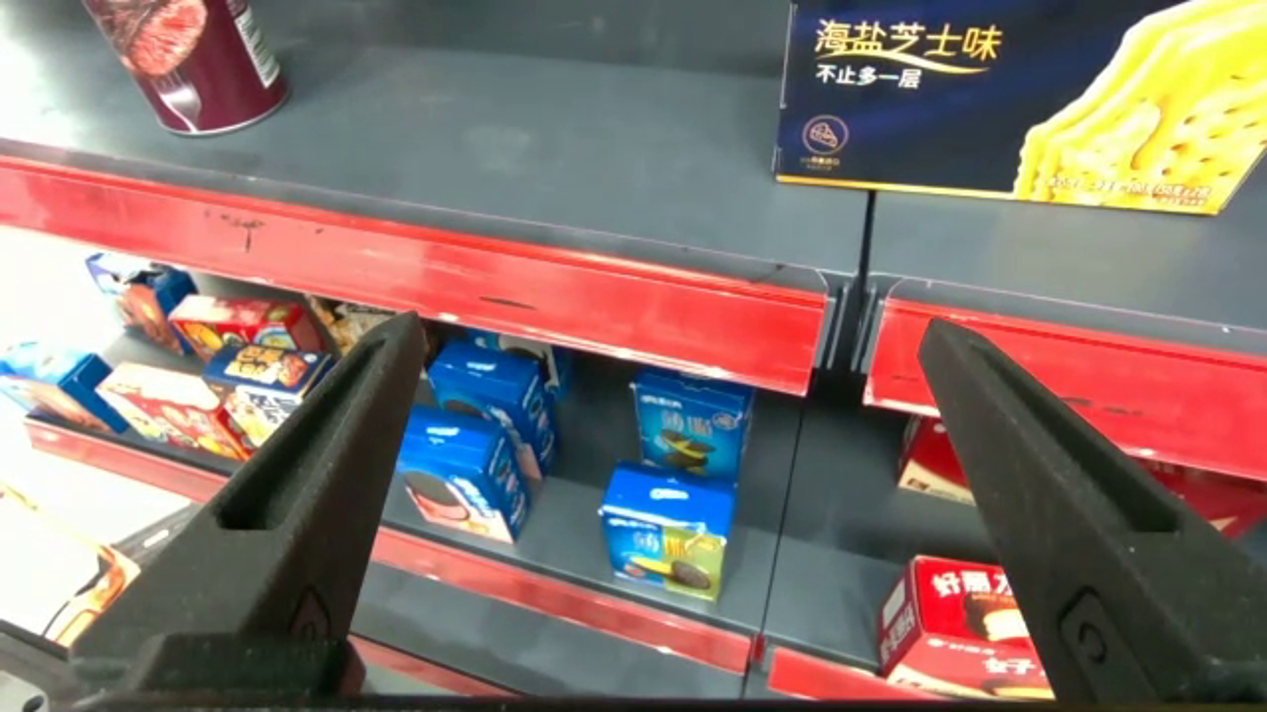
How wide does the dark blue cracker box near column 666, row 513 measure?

0.095 m.

